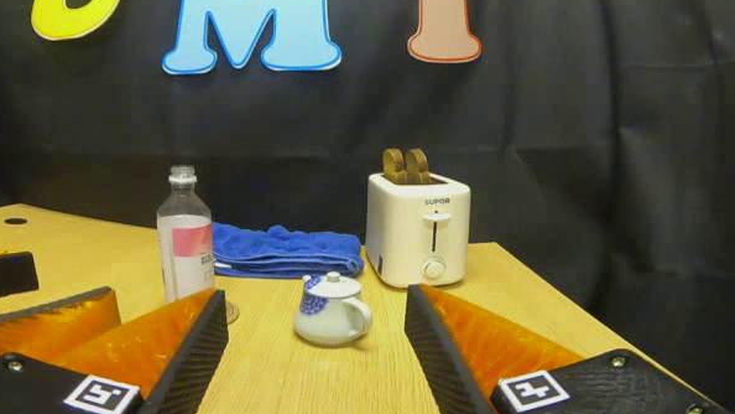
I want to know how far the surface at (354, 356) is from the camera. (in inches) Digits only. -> 15.4
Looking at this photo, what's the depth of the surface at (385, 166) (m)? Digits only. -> 0.668
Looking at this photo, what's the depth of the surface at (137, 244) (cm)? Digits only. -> 63.8
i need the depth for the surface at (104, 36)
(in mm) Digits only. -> 617
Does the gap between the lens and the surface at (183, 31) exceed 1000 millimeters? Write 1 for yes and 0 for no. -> 0
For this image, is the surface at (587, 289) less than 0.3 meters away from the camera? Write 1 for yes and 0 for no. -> 0
